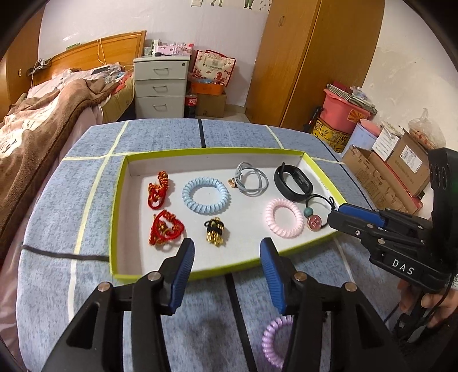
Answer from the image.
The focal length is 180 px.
Prompt: A tray lid slides in from the camera's right side. Which is hidden last: the pink disc or the black-and-gold charm?
Response: the black-and-gold charm

Prompt: Which side of the black-and-gold charm is the inner side, facing the pink disc, in the image, left or right?
Response: right

